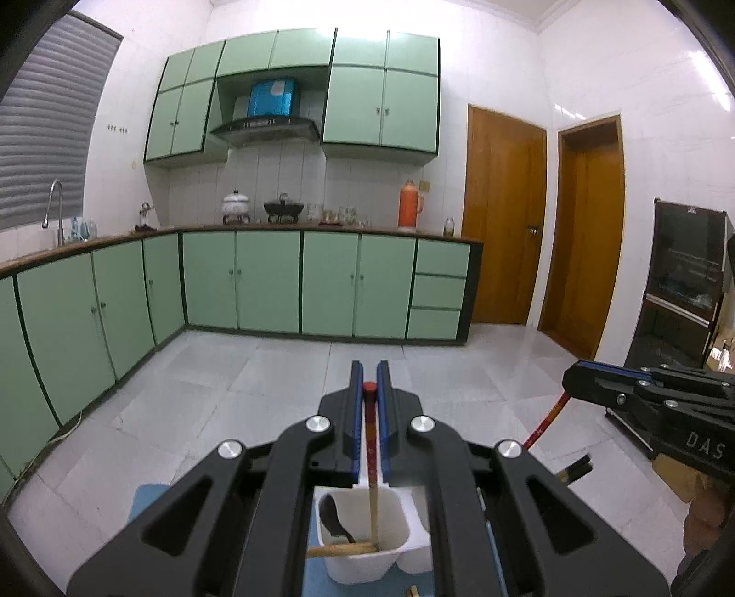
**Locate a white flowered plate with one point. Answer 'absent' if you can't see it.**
absent

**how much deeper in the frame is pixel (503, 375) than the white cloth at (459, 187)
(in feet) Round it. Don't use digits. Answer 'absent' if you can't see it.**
absent

**Please tell me the depth of pixel (165, 155) as seen from the camera. (in feet) Round it. Don't use digits.**
Five feet

**Point to a black spoon. Answer 'absent' if you can't see it.**
(332, 519)

